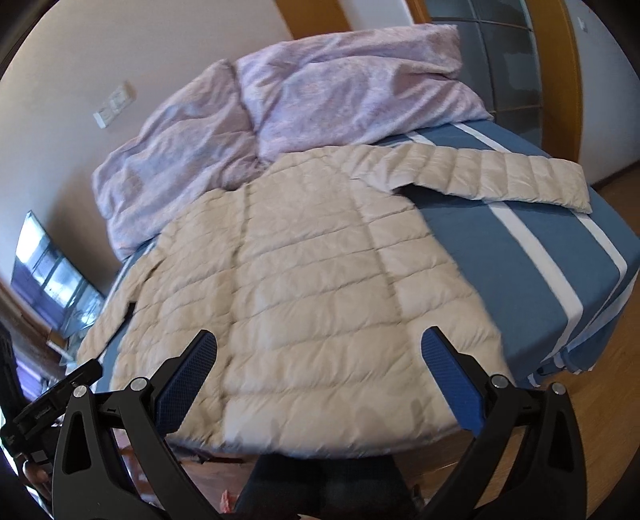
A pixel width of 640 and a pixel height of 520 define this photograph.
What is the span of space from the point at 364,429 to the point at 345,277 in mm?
149

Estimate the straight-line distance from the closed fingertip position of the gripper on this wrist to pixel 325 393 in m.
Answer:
0.09

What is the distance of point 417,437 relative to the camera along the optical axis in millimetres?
136

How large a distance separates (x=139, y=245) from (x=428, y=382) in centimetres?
85.3

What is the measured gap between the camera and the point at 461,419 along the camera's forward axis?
0.06m

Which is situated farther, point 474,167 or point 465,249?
point 474,167

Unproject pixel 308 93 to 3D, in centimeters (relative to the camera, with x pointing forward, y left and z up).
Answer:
(46.0, 2.4, 37.3)

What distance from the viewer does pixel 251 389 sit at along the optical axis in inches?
7.92

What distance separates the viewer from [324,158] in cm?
49.8

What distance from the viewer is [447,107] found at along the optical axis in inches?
17.52

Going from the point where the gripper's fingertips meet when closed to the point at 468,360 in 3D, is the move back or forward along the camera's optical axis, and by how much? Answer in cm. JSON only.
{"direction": "back", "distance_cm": 5.4}

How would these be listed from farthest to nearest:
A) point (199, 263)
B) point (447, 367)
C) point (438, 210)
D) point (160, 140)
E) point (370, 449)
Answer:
point (160, 140)
point (199, 263)
point (438, 210)
point (370, 449)
point (447, 367)

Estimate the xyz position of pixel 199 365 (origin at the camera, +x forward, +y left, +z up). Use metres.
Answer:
(0.092, 0.053, -0.046)

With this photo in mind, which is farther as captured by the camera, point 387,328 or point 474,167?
point 474,167

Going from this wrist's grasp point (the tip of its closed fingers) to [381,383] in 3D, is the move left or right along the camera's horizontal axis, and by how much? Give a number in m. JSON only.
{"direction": "right", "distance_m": 0.048}

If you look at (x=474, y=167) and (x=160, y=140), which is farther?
(x=160, y=140)

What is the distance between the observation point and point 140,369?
27.3 cm

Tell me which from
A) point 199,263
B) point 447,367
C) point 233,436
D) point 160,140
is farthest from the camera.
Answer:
point 160,140

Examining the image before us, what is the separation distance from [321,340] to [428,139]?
1.572 ft

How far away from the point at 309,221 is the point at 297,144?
29.5cm

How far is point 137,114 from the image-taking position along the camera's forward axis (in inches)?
20.58

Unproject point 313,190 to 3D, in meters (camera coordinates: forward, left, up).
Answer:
(0.421, 0.011, 0.123)

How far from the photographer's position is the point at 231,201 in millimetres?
511

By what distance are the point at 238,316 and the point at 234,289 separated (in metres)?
0.04

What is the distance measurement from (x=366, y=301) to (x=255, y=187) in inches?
15.69

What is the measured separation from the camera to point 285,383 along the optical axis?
193 millimetres

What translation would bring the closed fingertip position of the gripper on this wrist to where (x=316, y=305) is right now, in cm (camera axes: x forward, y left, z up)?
(11.0, 0.4, -0.7)
